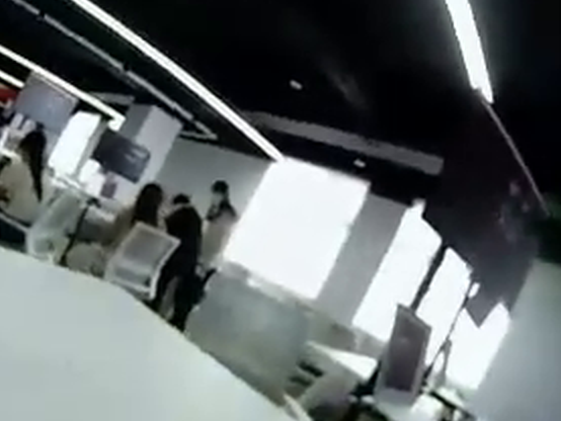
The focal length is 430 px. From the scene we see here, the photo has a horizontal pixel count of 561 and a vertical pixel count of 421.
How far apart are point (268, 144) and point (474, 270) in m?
4.95

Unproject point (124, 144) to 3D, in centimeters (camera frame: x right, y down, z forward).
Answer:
(-135.3, -61.0, 359.2)

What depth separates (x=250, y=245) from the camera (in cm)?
574.1

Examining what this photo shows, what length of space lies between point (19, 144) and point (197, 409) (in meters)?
2.64

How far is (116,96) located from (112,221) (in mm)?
3426

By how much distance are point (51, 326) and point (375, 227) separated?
15.690 ft

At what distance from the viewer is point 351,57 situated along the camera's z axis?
3.20 metres

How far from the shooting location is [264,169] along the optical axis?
6.11m

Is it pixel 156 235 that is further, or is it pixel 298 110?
pixel 298 110

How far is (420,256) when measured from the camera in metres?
4.79

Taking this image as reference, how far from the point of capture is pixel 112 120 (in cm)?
594.0

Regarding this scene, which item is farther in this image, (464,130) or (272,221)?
(272,221)

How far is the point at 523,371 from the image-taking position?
146.82 inches

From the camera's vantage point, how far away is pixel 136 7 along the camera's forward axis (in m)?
3.52

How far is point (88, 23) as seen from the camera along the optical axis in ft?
14.13

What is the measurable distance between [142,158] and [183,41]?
49.59 inches

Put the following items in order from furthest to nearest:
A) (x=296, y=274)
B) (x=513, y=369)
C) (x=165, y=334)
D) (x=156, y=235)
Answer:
(x=296, y=274) > (x=513, y=369) > (x=156, y=235) > (x=165, y=334)

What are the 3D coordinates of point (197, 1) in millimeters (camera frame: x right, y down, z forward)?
(-613, -1721, 3142)

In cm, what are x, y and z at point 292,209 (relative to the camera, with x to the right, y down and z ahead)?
(16.3, -1.2, 572.2)

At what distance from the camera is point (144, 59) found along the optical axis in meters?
5.08

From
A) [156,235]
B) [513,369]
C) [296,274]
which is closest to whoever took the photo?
[156,235]

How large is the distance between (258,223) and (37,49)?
170.95 inches

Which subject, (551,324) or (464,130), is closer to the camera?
(464,130)
